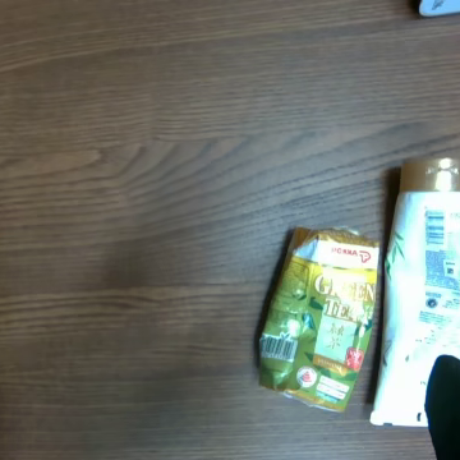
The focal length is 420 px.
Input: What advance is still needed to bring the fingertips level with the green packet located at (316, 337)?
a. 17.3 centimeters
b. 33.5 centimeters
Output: a
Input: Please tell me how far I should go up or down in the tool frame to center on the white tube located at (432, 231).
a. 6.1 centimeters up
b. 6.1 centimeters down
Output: b
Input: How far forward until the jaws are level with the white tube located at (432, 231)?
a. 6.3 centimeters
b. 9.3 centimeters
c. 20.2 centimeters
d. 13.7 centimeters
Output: c
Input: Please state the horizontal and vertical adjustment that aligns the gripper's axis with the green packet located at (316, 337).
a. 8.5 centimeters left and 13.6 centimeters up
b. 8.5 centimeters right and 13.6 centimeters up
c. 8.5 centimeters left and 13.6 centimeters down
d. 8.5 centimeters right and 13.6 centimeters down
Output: d
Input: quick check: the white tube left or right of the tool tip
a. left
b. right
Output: b
